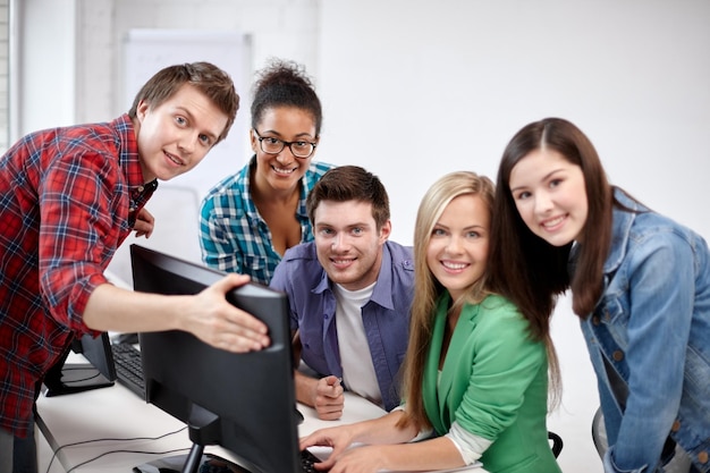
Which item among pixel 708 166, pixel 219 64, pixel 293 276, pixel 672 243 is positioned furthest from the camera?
pixel 219 64

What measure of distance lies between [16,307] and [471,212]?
35.1 inches

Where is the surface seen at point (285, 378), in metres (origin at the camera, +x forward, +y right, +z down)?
(1.07, -0.10, 0.20)

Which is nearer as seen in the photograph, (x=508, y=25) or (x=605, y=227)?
(x=605, y=227)

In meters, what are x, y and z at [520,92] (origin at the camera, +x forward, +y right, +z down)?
(3.10, 0.69, -0.60)

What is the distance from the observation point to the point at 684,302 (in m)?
1.29

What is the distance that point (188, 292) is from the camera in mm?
1194

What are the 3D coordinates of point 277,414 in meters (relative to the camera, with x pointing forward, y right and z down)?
(1.11, -0.12, 0.26)

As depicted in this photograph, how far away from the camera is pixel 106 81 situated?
3654 mm

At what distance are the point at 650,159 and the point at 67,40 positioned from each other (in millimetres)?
2577

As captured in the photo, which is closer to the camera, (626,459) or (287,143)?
(626,459)

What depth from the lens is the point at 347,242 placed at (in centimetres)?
181

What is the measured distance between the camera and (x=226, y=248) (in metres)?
2.32

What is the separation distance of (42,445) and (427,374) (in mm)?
1104

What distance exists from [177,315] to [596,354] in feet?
2.76

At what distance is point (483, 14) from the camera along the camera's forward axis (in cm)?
314

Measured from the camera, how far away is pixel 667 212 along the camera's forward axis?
2965mm

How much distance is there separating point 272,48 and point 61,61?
3.19 feet

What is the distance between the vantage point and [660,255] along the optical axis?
1296 mm

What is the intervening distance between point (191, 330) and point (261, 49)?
272 centimetres

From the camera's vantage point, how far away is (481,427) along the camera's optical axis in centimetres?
144

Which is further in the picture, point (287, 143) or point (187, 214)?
point (187, 214)

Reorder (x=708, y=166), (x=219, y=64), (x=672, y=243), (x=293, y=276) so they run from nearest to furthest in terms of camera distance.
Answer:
(x=672, y=243) → (x=293, y=276) → (x=708, y=166) → (x=219, y=64)
